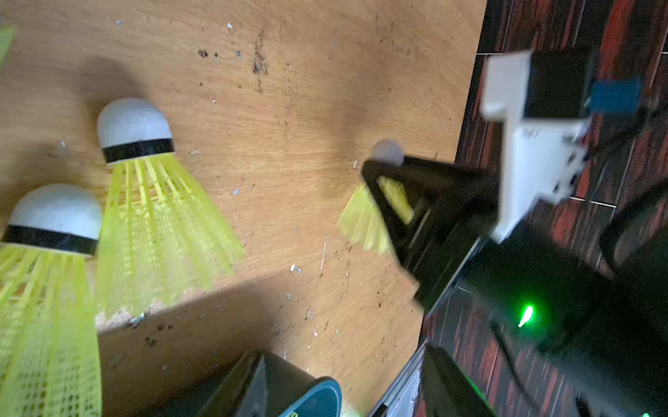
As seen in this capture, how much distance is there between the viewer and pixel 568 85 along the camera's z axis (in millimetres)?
127

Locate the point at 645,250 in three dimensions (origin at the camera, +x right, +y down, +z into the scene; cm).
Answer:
(14.0, 1.7, 13.8)

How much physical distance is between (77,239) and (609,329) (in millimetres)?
229

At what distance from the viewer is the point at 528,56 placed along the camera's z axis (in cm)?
13.0

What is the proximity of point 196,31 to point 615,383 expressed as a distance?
0.255 m

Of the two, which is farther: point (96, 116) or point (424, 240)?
point (424, 240)

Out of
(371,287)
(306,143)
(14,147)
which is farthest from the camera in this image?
(371,287)

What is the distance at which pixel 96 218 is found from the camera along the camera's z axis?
0.123 m

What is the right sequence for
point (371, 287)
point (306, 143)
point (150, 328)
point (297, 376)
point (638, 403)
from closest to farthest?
point (638, 403)
point (150, 328)
point (297, 376)
point (306, 143)
point (371, 287)

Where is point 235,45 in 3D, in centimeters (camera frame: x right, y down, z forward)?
(-5.7, -8.9, 17.4)

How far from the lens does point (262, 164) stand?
0.706 ft

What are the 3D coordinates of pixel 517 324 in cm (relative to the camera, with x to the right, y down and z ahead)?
(9.8, 5.8, 16.7)

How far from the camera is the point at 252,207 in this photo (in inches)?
8.59

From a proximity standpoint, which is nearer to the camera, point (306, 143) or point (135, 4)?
point (135, 4)

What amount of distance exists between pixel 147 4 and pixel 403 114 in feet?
0.990

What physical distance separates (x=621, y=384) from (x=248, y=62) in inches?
9.59

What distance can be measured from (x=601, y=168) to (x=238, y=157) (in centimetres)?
60.6

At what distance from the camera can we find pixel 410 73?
1.204 ft

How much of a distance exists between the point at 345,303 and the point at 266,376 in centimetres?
16.9

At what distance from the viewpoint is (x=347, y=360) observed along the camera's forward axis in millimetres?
424

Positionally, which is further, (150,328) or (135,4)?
(150,328)

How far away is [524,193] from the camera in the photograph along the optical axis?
0.153 m

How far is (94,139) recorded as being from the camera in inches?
5.26
